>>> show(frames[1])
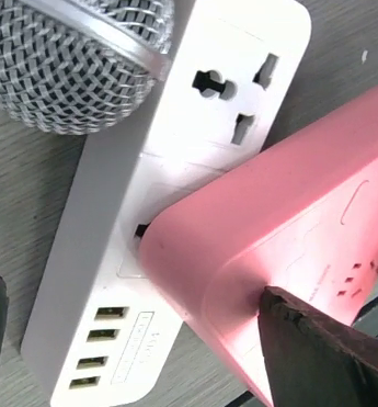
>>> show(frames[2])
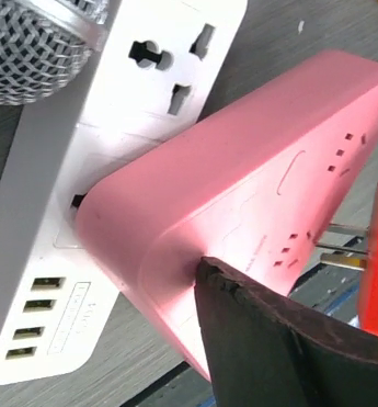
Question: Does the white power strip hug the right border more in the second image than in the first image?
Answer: no

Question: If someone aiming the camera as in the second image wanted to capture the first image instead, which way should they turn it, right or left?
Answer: left

